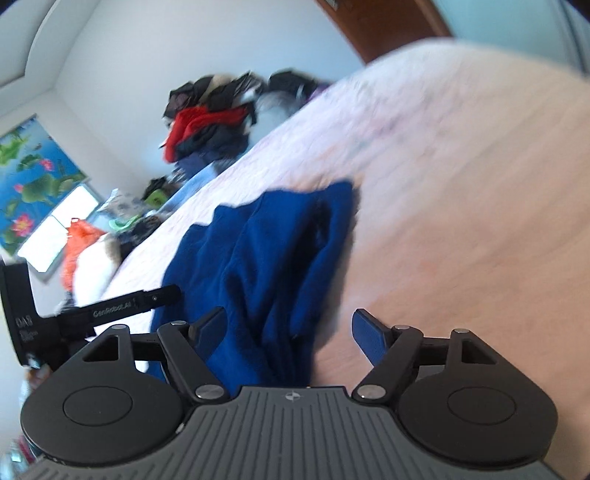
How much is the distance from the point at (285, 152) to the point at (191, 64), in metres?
2.218 metres.
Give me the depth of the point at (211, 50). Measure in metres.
1.832 metres.
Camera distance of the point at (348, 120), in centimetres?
37.9 centimetres.
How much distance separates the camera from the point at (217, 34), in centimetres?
173.5 centimetres.
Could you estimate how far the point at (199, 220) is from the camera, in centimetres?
55.8 centimetres.
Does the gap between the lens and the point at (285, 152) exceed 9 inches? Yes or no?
Yes.
